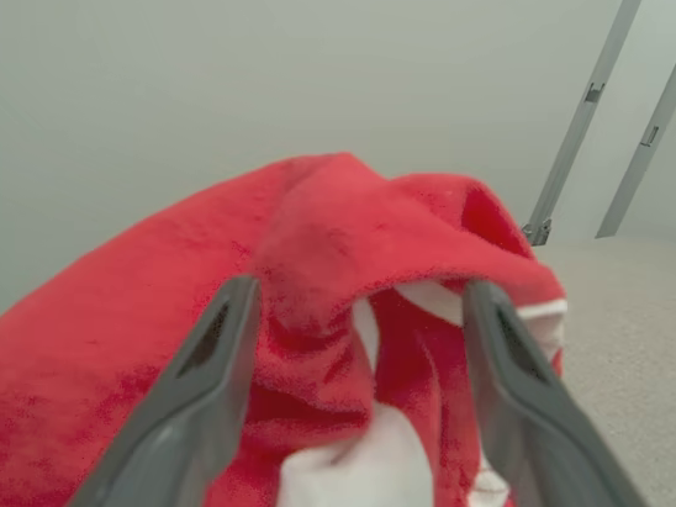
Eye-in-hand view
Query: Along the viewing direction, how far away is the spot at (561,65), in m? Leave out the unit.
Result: 1.009
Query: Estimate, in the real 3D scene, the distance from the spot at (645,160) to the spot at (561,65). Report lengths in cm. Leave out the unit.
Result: 24.9
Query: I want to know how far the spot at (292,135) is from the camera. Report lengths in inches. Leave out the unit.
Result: 28.1
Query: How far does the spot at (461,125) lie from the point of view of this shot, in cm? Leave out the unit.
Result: 91.4
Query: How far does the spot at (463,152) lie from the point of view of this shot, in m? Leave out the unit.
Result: 0.951
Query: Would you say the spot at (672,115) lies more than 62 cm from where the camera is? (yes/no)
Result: yes
